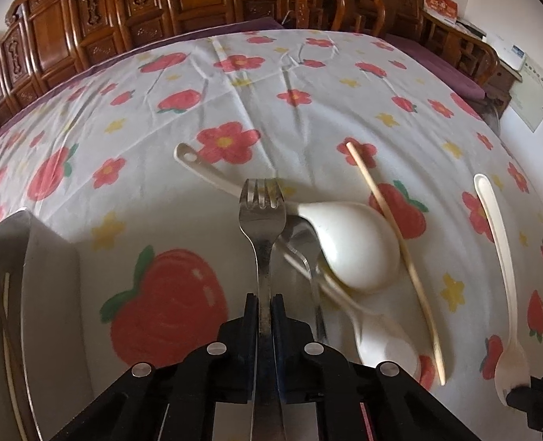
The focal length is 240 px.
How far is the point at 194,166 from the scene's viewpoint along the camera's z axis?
17.4 centimetres

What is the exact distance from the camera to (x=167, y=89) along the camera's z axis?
248 mm

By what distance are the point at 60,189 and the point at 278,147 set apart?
0.212m

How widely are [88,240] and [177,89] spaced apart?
20.0 centimetres

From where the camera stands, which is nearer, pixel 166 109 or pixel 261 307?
pixel 261 307

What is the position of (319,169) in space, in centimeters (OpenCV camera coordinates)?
(3.6, -3.8, 17.7)

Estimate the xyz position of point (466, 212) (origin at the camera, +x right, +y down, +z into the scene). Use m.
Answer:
(0.172, -0.011, 0.164)

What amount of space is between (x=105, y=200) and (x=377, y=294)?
0.207 m

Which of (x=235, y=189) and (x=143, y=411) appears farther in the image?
(x=235, y=189)

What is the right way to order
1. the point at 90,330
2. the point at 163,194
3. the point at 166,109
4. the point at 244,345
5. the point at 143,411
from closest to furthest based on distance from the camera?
1. the point at 143,411
2. the point at 244,345
3. the point at 90,330
4. the point at 163,194
5. the point at 166,109

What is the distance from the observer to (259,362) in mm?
89

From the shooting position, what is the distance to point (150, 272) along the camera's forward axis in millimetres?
134

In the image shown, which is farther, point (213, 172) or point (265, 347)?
point (213, 172)

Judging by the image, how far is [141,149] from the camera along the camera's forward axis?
0.191 metres

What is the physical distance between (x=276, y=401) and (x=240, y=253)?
0.086 m

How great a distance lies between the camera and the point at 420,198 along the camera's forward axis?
169 mm

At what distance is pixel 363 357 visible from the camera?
9.9 centimetres

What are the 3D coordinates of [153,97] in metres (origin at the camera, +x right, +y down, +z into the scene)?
(-0.138, -0.149, 0.239)

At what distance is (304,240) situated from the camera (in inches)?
5.74

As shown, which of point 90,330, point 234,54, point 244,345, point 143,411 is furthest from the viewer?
point 234,54

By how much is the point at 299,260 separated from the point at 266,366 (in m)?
0.066

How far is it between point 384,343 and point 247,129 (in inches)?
7.40

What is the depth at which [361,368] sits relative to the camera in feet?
0.224
